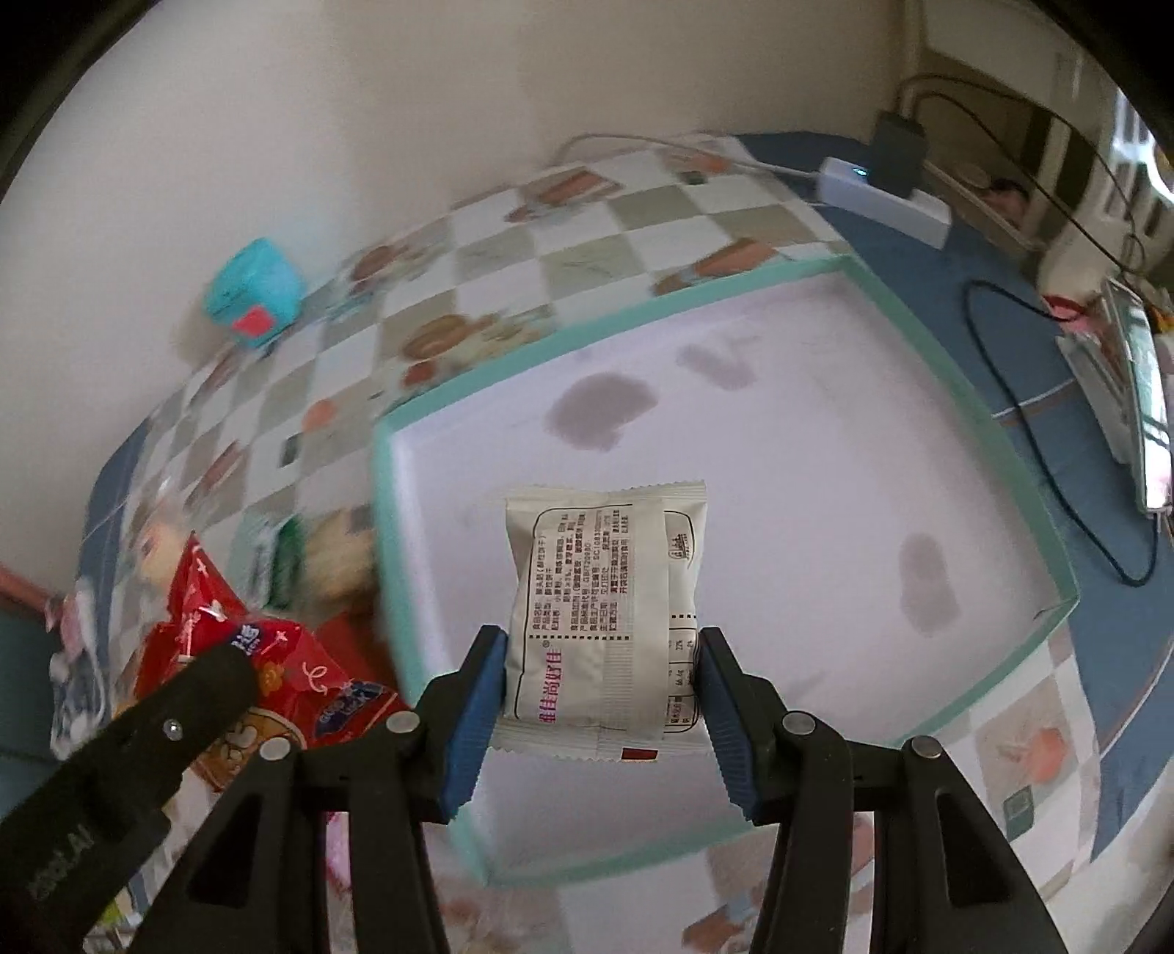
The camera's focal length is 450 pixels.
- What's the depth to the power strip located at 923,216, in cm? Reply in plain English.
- From the viewpoint of this photo, the power strip located at 923,216 is 22.5 centimetres away.
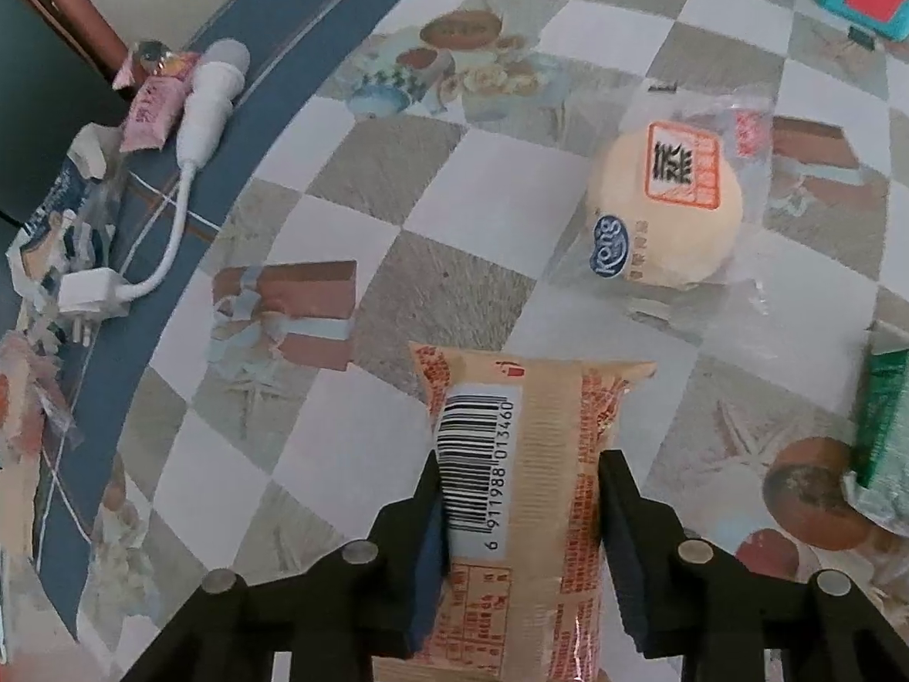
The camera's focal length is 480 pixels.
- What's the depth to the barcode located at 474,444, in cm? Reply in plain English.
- From the viewpoint of this photo, the barcode located at 474,444 is 10.3 centimetres away.
